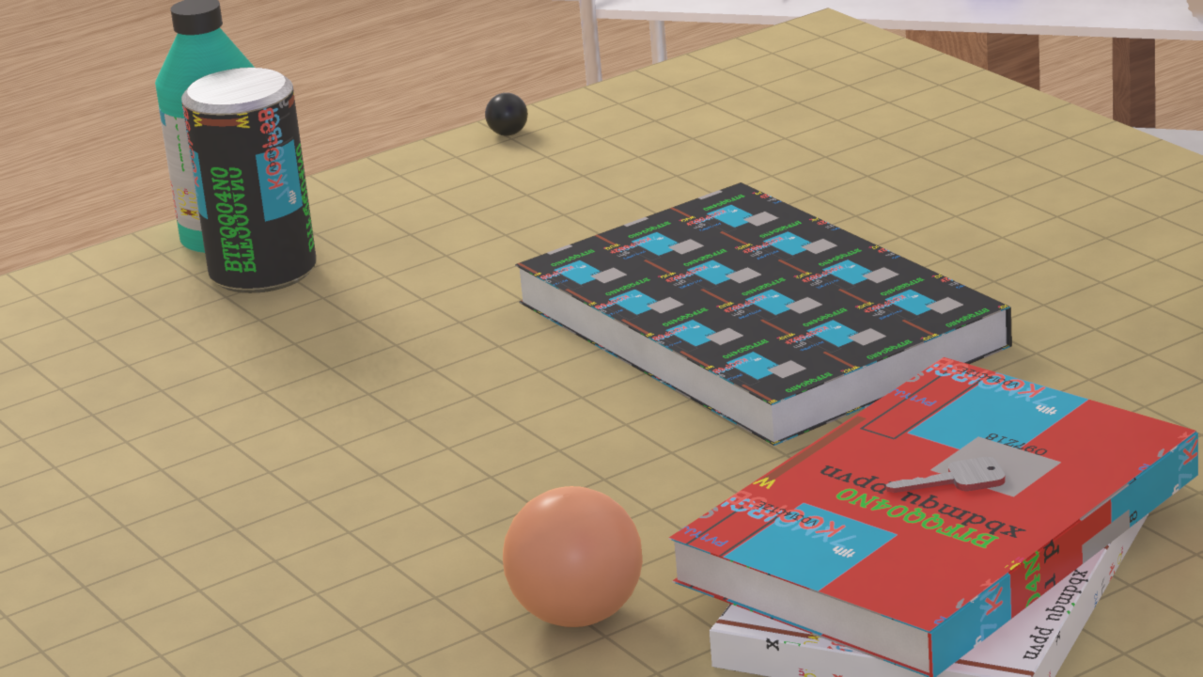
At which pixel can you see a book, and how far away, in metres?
(941, 540), 1.426 metres

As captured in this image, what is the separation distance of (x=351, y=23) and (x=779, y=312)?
3.408m

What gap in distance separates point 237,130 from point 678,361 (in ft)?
1.022

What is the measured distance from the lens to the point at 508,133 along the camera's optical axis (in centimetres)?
202.7

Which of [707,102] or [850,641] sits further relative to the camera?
[707,102]

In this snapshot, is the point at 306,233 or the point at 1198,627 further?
the point at 306,233

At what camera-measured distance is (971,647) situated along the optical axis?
4.541ft

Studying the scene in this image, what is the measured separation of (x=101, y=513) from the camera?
5.290ft

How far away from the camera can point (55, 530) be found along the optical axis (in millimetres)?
1600

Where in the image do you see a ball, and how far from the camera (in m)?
[506, 114], 2.018 m

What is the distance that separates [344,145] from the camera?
179.74 inches

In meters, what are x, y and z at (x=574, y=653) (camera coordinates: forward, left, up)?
(1.450, 0.013, -0.148)

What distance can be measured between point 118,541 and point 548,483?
0.734 feet

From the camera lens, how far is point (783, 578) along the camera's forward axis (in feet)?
4.613

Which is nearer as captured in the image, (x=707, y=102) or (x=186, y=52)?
(x=186, y=52)

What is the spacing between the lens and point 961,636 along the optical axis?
54.15 inches

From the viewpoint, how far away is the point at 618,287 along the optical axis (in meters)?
1.751

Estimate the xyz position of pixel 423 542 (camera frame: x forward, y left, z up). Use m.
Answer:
(1.557, 0.090, -0.103)

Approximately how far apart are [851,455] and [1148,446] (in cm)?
14.4
